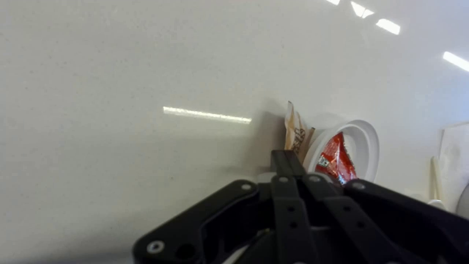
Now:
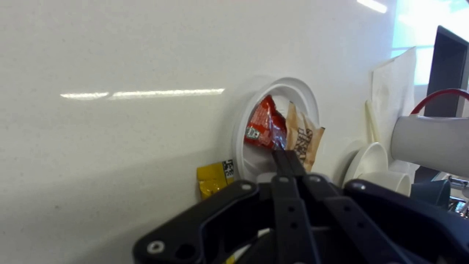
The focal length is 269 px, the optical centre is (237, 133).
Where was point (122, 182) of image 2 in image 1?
[214, 173]
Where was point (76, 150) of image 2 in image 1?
[193, 142]
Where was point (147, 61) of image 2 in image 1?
[251, 88]
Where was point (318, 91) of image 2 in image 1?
[383, 138]
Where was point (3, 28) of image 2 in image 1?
[176, 56]
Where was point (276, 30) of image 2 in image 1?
[352, 79]
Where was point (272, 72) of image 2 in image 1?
[343, 113]
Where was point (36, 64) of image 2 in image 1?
[186, 80]
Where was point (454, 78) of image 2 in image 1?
out of view
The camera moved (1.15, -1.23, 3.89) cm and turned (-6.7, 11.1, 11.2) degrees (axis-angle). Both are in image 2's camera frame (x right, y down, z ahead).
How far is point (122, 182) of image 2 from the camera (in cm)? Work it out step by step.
In image 1: (214, 173)
Lens distortion: small
With the camera's turn undone = (214, 173) rotated by (6.7, -11.1, -11.2) degrees = (166, 151)
Shift in x = 166 - 122 = 44 px
Pixels from centre = 166 - 237 = -71 px
Depth = (focal length · move right - pixels from centre · move ahead) / shift = (269 · 1.15 - (-71) · 3.89) / 44 = (309.35 - (-276.19)) / 44 = 585.54 / 44 = 13.3 cm
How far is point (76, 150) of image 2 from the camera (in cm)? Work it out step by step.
In image 1: (193, 142)
Lens distortion: small
With the camera's turn undone = (193, 142) rotated by (6.7, -11.1, -11.2) degrees = (137, 124)
Shift in x = 137 - 76 = 61 px
Pixels from centre = 137 - 237 = -100 px
Depth = (focal length · move right - pixels from centre · move ahead) / shift = (269 · 1.15 - (-100) · 3.89) / 61 = (309.35 - (-389)) / 61 = 698.35 / 61 = 11.4 cm
